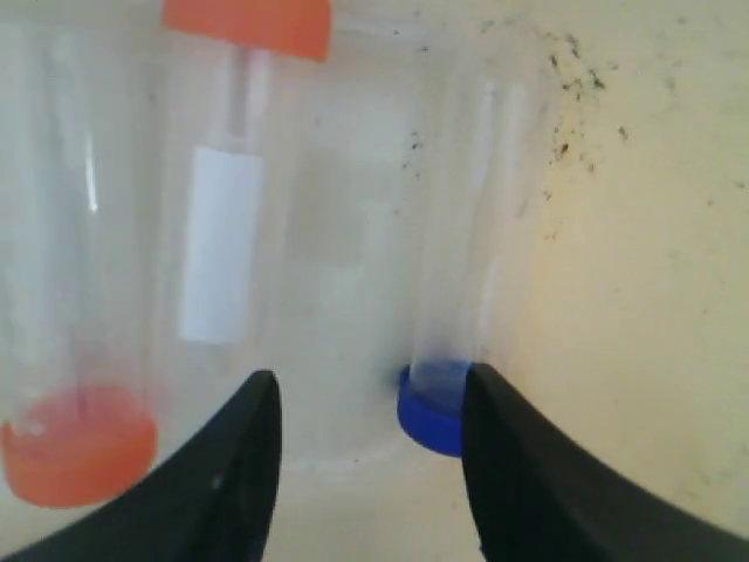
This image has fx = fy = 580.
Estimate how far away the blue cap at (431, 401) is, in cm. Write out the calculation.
Real size: about 2.5 cm
Edges: (427, 447), (435, 361)
Apparent size = sqrt((435 - 427)^2 + (447 - 361)^2) = 86 px
Distance from the camera = focal length * real size / apparent size = 580 * 2.5 / 86 = 16.9 cm
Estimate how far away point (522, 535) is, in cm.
8.4
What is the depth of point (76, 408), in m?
0.151
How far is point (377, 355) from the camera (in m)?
0.169
